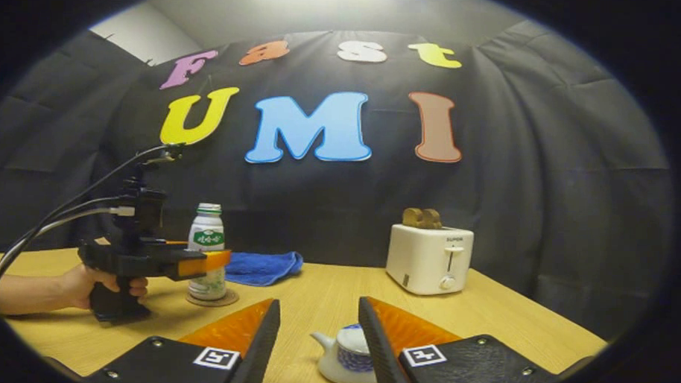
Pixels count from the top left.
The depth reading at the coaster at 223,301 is 28.1 centimeters.
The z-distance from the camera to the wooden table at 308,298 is 36.2 centimeters.
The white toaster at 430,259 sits 39.3 centimeters from the camera.
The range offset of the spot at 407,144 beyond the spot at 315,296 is 26.8 centimeters.
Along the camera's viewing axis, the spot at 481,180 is 61.7 centimeters out.
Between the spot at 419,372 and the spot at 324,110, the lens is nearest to the spot at 419,372.
